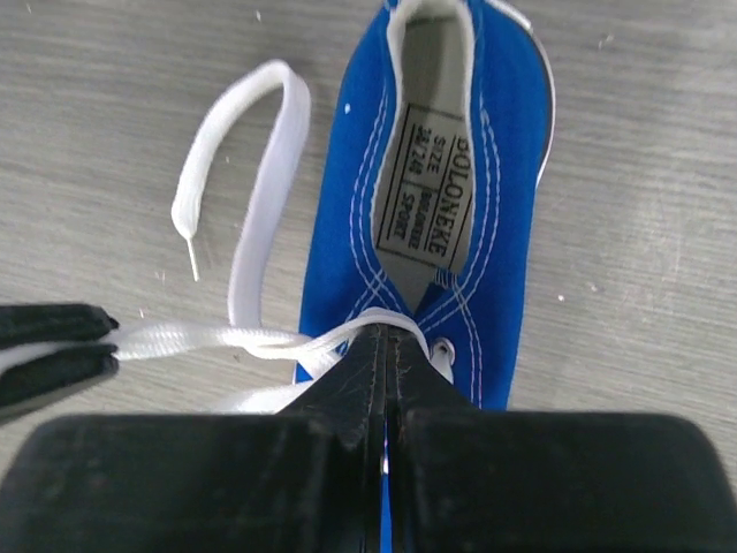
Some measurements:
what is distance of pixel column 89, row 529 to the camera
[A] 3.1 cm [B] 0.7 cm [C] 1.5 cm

A

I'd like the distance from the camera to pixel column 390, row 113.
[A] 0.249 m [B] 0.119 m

B

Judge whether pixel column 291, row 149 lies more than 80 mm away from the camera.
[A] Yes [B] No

A

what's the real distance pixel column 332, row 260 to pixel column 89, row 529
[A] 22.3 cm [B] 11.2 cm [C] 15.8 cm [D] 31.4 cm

B

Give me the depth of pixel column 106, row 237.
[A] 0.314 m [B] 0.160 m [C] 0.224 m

C

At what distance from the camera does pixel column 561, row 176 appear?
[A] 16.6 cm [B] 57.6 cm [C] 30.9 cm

A

